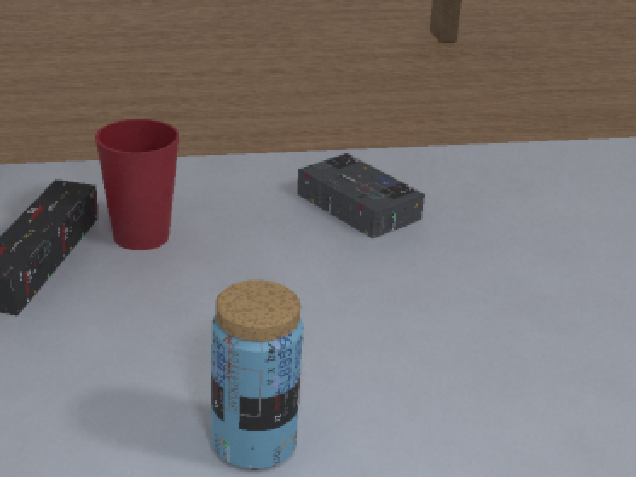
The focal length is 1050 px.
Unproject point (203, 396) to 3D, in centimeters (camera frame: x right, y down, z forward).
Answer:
(-9.3, 12.8, 84.7)

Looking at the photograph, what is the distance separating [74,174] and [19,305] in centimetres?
28.3

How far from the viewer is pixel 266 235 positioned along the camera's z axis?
108.0 cm

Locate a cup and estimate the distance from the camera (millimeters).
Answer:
[138, 179], 991 millimeters

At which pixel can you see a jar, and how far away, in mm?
[256, 373], 725 mm

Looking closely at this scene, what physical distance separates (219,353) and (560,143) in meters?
0.711

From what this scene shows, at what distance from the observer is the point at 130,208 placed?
1.011 meters

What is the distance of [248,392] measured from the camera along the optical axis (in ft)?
2.407

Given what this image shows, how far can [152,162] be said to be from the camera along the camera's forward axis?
0.985 m

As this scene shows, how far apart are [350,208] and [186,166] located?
223 mm

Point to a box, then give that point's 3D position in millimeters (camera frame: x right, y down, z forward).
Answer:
(360,195), at (43, -45, 1099)

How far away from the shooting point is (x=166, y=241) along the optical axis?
1056mm

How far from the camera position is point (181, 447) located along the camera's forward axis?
792 mm

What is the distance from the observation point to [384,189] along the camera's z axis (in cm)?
111.2

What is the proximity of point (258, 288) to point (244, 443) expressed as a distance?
11.4 centimetres

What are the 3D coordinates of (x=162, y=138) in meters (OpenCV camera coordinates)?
(-0.155, -0.099, 1.043)

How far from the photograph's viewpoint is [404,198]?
109.7cm
